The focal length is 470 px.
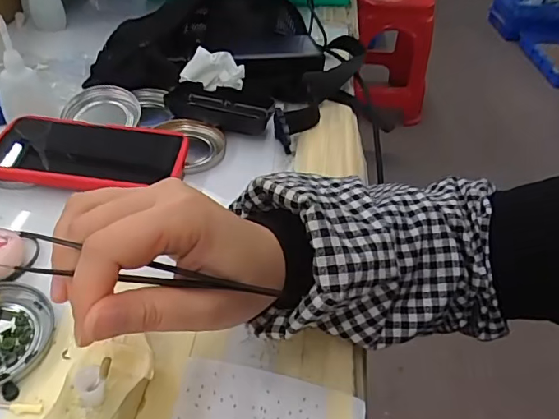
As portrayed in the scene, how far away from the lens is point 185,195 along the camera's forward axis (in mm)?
210

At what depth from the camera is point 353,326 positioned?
0.29 metres

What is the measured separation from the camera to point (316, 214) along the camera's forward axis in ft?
0.82

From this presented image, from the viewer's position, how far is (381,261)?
26.2cm

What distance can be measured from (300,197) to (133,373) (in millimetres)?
129

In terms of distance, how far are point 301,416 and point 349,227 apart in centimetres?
11.0

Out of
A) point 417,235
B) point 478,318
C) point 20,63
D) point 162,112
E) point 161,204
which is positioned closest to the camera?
point 161,204

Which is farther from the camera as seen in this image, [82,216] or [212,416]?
[212,416]

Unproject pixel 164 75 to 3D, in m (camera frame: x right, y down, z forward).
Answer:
(-0.129, -0.149, 0.520)

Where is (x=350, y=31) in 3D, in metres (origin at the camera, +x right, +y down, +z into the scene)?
(0.107, -0.271, 0.736)

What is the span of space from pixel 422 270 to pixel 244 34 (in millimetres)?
449

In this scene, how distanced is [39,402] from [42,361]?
26mm

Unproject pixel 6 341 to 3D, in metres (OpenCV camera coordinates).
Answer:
(-0.169, 0.082, 0.279)

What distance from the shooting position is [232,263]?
0.22m

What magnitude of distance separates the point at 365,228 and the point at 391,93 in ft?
6.31

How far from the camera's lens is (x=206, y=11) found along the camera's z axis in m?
0.63

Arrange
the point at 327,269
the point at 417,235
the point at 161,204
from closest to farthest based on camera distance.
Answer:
the point at 161,204
the point at 327,269
the point at 417,235

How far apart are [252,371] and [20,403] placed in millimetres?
134

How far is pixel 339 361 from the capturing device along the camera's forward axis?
29.7 centimetres

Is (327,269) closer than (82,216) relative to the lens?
No

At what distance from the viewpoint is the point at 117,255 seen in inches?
7.33

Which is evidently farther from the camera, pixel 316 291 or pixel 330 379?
pixel 330 379

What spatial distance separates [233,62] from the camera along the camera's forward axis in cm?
49.4
